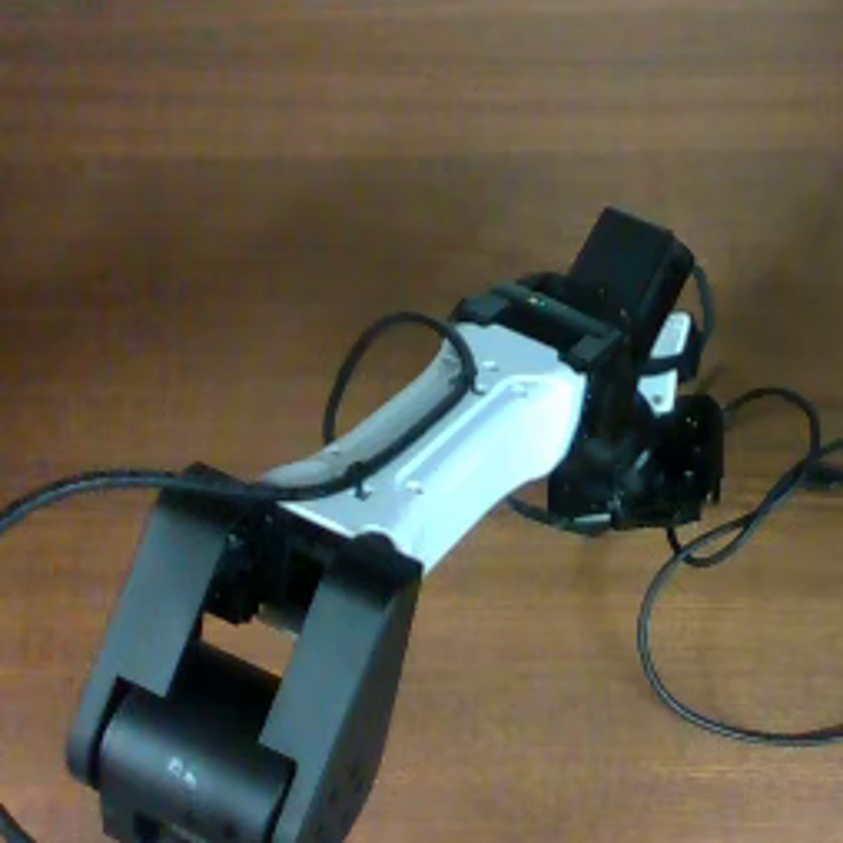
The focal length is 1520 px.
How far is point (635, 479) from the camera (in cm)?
81.4
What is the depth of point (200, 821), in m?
0.508
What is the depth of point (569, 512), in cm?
85.4
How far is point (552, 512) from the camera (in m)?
0.859
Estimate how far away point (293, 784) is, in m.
0.497
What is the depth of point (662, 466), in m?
0.825
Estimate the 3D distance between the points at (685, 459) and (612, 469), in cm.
5.7
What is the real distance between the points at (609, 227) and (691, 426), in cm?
13.7
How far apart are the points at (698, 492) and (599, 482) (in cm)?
5.7
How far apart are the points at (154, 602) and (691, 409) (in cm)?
39.7
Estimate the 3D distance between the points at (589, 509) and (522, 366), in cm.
21.9
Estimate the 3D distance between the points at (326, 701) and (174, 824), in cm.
7.6
